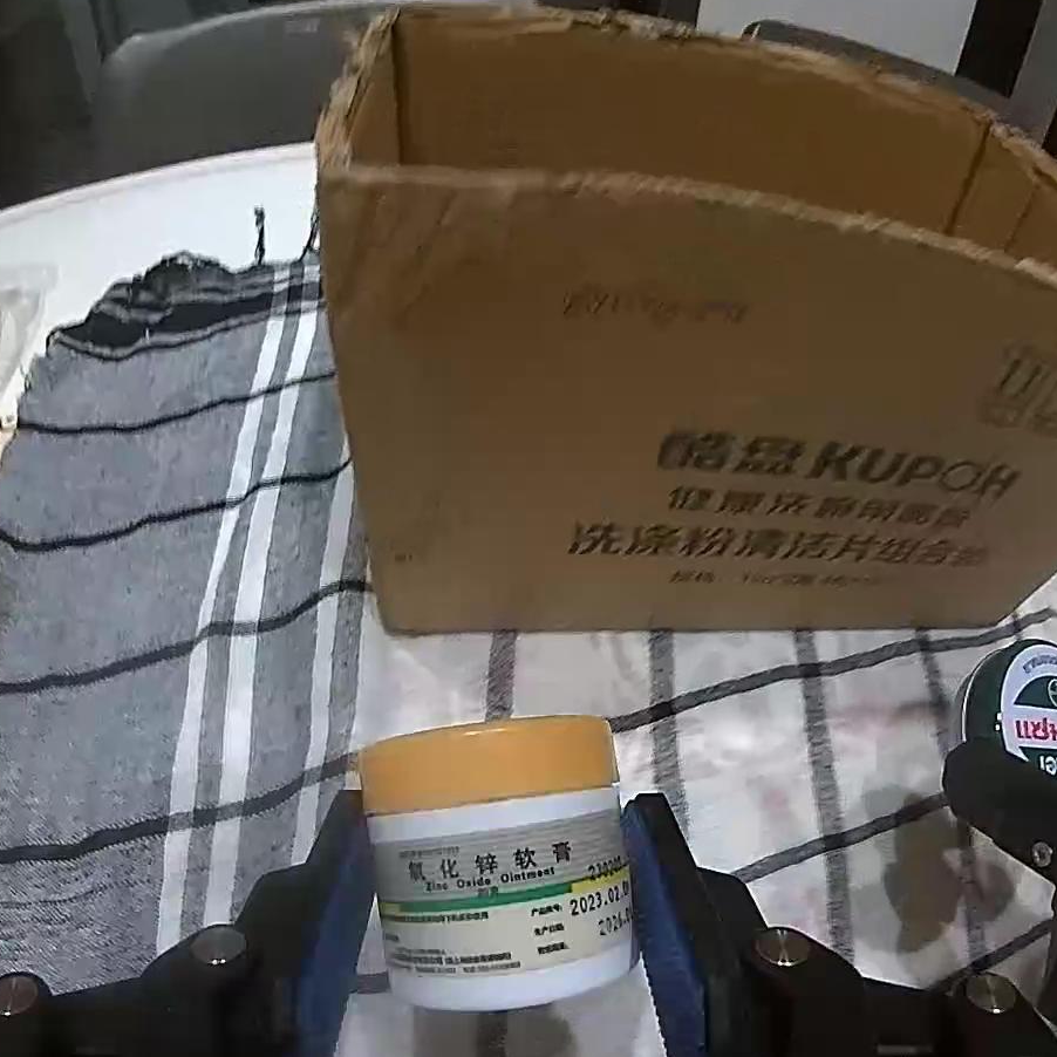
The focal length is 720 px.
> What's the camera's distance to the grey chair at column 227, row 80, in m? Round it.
0.40 m
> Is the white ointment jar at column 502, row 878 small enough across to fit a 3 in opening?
yes
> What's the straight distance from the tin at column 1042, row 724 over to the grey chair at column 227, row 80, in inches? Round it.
24 in
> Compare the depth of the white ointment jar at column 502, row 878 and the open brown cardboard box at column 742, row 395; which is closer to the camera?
the white ointment jar
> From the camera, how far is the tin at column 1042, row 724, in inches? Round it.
5 in
